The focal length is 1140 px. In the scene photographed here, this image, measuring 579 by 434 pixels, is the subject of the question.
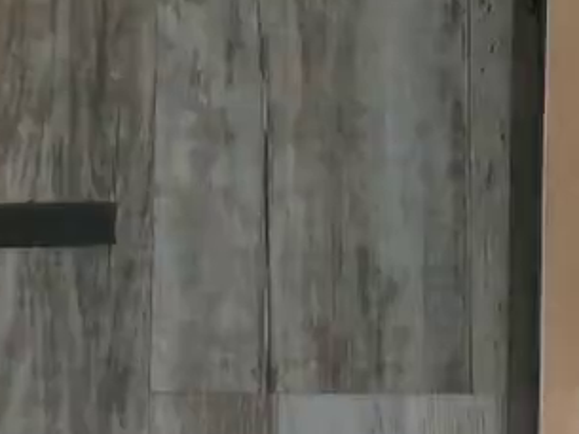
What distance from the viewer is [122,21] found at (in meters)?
0.50

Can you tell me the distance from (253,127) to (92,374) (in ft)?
0.40

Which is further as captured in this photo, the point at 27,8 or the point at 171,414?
the point at 27,8

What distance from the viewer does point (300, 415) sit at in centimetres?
47.2

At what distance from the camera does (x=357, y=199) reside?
1.594ft

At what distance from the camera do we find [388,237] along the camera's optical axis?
0.48 metres

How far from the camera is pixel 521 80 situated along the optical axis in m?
0.49

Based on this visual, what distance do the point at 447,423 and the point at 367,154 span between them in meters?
0.12

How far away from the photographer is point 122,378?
18.79 inches

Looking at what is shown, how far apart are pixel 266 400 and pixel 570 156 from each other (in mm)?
161

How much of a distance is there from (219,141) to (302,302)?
77 millimetres

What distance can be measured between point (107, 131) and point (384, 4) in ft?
0.42

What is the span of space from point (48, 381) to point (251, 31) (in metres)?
0.17

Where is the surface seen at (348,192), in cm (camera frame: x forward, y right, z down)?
(48.7, 2.5, -1.1)

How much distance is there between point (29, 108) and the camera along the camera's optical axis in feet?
1.63

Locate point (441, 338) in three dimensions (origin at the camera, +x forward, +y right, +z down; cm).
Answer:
(47.5, 6.4, 5.1)

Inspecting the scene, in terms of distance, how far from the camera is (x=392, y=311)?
478 millimetres

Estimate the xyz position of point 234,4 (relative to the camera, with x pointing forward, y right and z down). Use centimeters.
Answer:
(50.1, -2.3, -9.0)

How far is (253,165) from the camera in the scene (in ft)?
1.61
